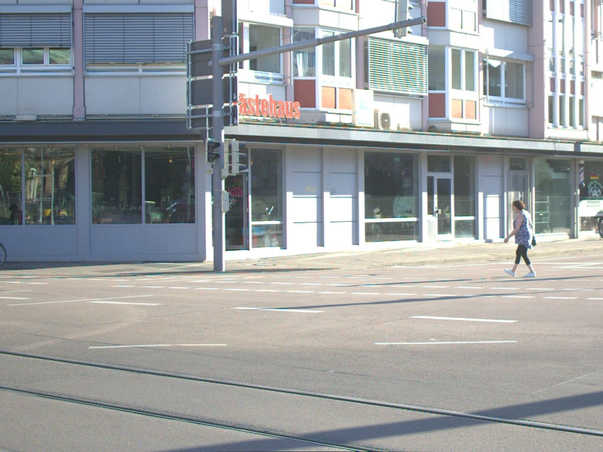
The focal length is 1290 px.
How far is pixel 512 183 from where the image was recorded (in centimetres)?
4636

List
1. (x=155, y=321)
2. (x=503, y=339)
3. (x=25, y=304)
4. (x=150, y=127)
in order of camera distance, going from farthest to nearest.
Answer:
(x=150, y=127), (x=25, y=304), (x=155, y=321), (x=503, y=339)

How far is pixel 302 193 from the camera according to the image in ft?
124

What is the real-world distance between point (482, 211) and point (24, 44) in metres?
18.1

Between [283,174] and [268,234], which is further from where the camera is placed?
[283,174]

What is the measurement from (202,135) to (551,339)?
827 inches

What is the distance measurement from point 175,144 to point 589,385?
2497 centimetres

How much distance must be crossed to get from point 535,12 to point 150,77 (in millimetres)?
18125

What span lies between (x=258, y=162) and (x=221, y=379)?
24.9 metres

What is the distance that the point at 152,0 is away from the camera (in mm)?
34423

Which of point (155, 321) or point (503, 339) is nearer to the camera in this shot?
point (503, 339)

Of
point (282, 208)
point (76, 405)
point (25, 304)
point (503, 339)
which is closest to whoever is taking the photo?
point (76, 405)

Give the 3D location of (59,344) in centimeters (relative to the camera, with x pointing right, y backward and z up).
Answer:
(-266, -1424, -130)

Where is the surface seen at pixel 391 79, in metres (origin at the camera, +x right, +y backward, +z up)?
(2.83, -40.45, 4.56)

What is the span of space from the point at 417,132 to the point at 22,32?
1335 cm

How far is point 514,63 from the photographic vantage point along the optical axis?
152 ft

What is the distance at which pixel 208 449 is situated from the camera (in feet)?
27.3

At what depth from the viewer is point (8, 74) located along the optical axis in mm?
34521

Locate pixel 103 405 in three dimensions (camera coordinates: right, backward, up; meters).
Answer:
(-1.58, -10.30, -1.42)

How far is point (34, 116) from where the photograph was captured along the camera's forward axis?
34.4 m

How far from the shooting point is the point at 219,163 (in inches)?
1235

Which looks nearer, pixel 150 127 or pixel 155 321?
pixel 155 321

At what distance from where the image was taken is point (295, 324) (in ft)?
52.9
